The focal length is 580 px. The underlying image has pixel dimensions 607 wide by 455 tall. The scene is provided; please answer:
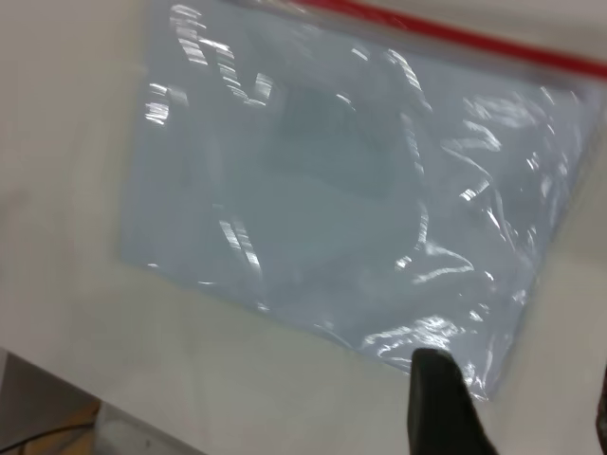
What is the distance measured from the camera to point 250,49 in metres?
0.409

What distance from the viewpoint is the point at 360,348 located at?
1.428 ft

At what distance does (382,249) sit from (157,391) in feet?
0.792

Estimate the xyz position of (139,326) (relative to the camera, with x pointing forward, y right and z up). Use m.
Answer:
(0.499, -0.136, -0.081)

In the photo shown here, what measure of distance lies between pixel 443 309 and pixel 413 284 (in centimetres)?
2.7

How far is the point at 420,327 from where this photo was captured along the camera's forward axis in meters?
0.417

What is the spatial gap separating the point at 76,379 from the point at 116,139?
0.745ft

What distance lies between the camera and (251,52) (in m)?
0.409

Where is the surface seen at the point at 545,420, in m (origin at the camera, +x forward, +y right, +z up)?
(0.403, 0.171, -0.130)

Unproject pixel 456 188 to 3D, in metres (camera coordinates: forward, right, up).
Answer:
(0.386, 0.106, 0.030)

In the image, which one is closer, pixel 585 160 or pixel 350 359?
pixel 585 160

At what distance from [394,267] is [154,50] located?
0.789 feet

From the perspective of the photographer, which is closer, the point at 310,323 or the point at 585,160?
the point at 585,160

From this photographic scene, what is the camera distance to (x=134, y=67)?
0.444 metres

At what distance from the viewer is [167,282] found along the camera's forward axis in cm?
48.0

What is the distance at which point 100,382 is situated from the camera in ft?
1.720

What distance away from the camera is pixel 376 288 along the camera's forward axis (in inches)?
16.56

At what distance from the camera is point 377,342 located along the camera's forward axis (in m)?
0.430

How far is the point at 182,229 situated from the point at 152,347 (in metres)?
0.113

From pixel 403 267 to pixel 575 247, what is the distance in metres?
0.110
